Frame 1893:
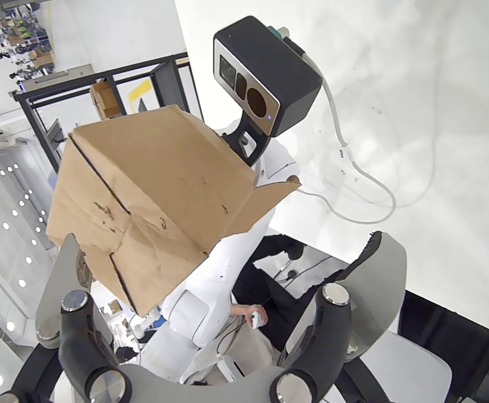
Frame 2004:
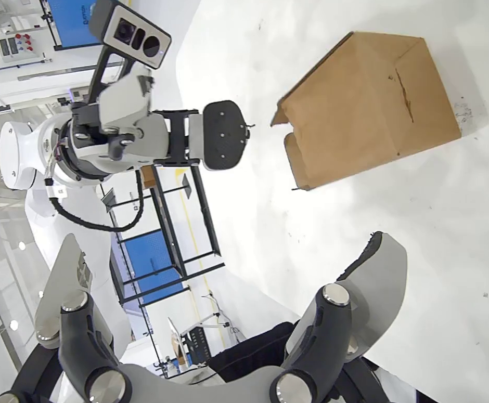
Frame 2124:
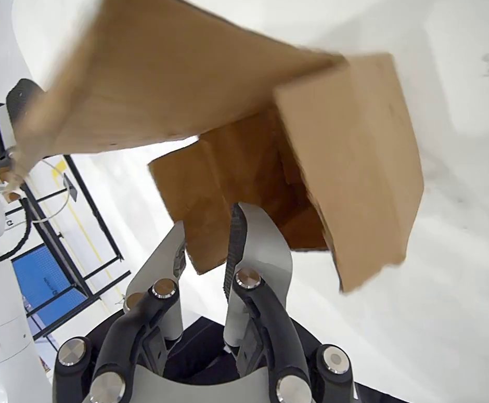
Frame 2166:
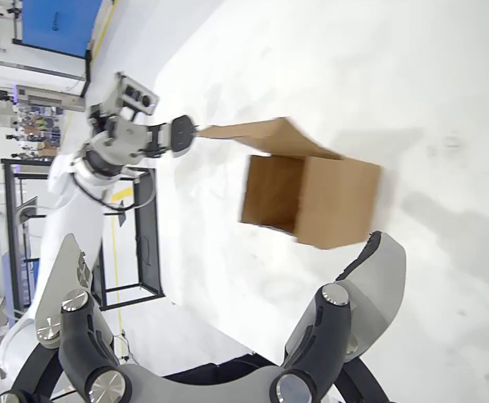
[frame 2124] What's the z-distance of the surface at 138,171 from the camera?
Estimated at 36 centimeters.
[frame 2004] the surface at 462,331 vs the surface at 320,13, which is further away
That would be the surface at 320,13.
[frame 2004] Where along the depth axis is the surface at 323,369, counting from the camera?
Roughly 6 centimeters.
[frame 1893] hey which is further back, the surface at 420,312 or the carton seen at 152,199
It's the surface at 420,312.
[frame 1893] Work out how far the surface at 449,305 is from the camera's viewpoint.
Approximately 32 centimeters.
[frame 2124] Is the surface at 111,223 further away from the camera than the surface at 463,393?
Yes.
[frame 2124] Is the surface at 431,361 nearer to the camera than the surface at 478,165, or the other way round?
Pretty sure it's the surface at 478,165.
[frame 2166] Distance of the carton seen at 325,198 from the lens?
I'd say 21 centimeters.
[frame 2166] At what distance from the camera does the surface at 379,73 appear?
Roughly 27 centimeters from the viewpoint.
